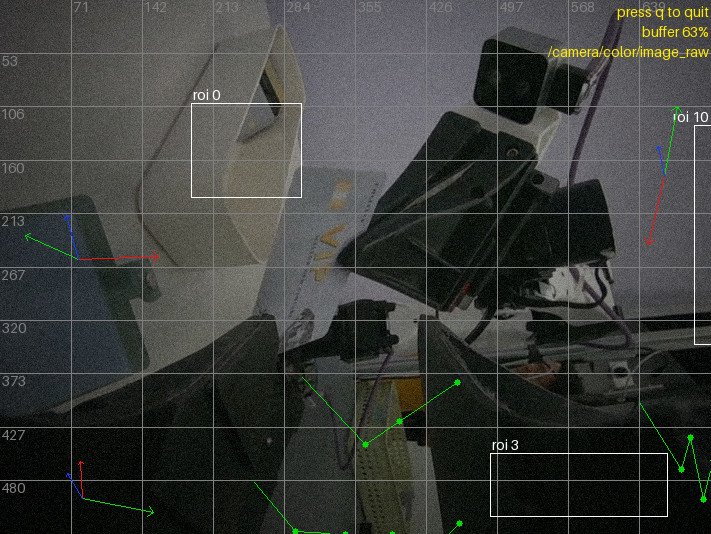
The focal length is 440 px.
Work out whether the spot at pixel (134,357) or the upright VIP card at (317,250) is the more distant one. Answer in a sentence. The spot at pixel (134,357) is the more distant one.
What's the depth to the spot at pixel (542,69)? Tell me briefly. 0.230 m.
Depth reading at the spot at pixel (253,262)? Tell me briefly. Around 0.376 m.
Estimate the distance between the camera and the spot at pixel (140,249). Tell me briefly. Somewhere near 0.344 m.
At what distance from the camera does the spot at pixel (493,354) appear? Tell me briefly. About 0.857 m from the camera.
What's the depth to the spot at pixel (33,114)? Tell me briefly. 0.265 m.
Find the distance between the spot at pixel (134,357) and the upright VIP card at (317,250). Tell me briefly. 0.141 m or so.
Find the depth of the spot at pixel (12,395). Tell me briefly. Roughly 0.216 m from the viewpoint.
